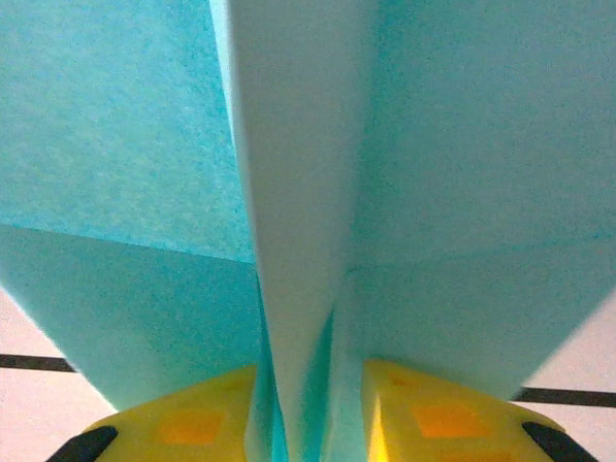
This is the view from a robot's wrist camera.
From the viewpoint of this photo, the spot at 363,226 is 9.2 cm away.
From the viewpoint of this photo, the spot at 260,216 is 9.1 cm away.
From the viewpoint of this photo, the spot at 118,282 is 9.9 cm away.
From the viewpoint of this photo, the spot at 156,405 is 7.1 cm away.
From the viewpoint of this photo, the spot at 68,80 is 8.9 cm away.
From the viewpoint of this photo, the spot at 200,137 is 9.0 cm away.
